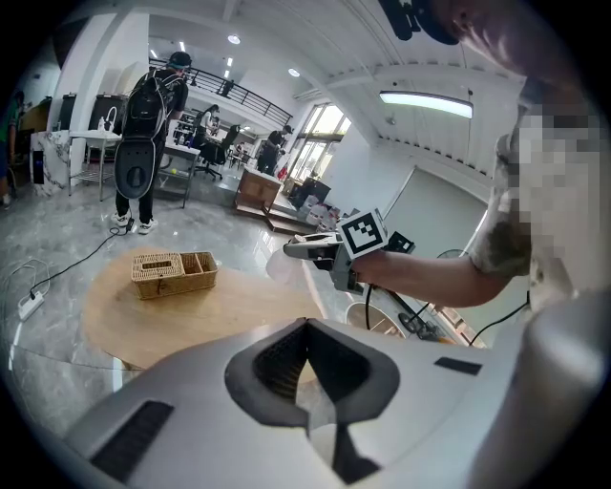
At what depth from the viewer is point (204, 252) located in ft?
1.838

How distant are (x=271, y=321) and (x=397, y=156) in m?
3.941

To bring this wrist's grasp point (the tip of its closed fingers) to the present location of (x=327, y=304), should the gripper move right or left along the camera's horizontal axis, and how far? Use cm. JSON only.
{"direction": "right", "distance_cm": 25.0}

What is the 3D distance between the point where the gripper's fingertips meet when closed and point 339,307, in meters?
1.696

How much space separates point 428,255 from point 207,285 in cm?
335.6

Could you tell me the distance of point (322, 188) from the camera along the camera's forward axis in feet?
11.326

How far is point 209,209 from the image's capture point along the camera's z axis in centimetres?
202.0

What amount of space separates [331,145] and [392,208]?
3.329 meters

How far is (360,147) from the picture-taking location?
3.328 m

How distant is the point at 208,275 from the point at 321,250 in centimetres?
48.1

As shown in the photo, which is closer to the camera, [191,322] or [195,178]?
[191,322]

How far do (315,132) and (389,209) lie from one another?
4.776m

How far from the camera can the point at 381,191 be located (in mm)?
3018

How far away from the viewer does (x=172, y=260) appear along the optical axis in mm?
422

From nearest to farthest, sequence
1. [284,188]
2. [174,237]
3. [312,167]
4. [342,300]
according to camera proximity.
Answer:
[174,237]
[342,300]
[284,188]
[312,167]

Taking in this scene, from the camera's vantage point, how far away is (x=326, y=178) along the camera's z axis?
4.068m

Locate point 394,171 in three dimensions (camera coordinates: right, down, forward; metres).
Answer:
(2.048, -1.702, 2.786)

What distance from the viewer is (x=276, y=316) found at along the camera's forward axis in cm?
59.1

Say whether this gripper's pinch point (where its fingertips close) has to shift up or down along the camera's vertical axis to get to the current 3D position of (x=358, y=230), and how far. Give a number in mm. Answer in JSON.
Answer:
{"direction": "up", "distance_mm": 77}

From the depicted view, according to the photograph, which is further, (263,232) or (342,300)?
(263,232)

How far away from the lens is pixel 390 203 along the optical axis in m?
2.870

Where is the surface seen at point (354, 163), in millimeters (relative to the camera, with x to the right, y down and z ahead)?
(1325, -2201, 3465)

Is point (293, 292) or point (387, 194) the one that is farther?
point (387, 194)

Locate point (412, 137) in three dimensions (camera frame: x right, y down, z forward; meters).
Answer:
(2.177, -2.202, 2.102)

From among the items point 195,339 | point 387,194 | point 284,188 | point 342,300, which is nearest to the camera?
point 195,339

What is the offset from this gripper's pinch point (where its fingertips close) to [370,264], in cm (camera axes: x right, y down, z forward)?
(11.3, -1.9, 14.2)

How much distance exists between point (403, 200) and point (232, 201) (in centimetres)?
352.0
